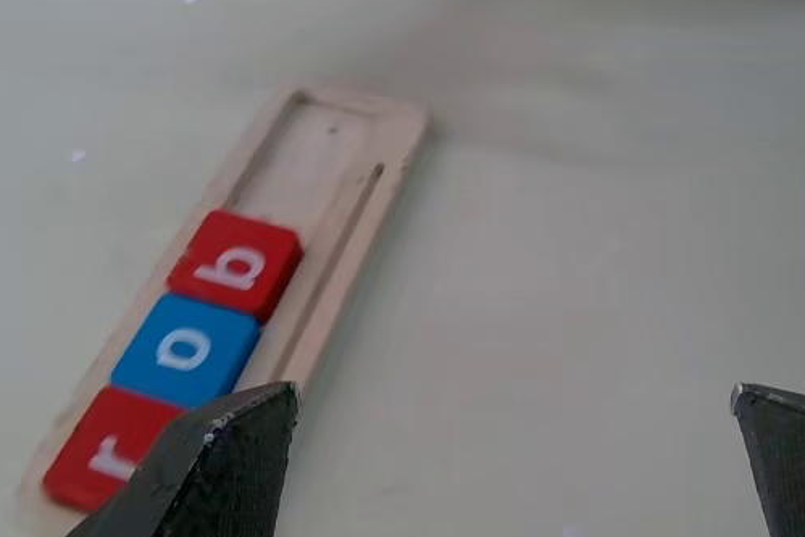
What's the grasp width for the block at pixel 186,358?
3.1 cm.
